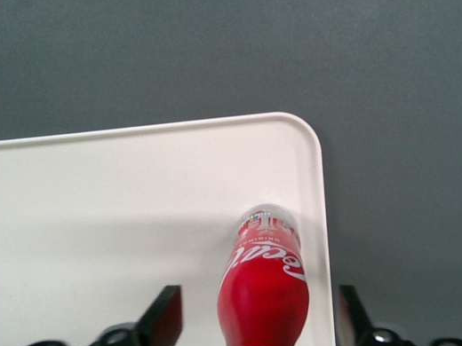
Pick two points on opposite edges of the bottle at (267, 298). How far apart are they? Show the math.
Physical span ≈ 4.3 cm
Endpoints: (219, 298), (307, 298)
Span in pixels = 307 - 219 = 88 px
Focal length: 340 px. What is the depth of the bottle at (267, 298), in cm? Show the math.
Distance = focal length * physical span / span in pixels = 340 * 4.3 / 88 = 16.6 cm
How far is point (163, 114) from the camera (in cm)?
27.2
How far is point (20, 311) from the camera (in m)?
0.298
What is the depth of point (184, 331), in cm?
30.5
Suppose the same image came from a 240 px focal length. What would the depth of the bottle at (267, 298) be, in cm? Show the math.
Distance = focal length * physical span / span in pixels = 240 * 4.3 / 88 = 11.7 cm
